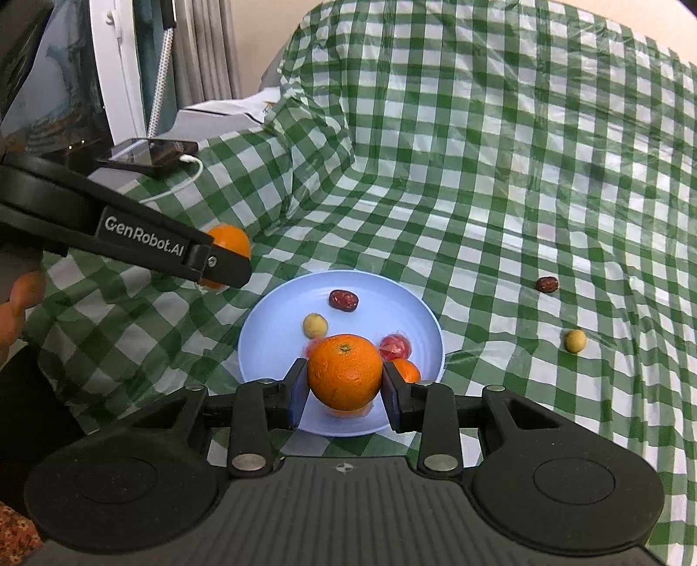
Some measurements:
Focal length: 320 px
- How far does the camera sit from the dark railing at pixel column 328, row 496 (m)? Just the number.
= Can't see any dark railing
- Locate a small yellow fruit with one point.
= column 315, row 325
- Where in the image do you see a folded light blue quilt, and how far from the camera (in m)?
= No folded light blue quilt in this image
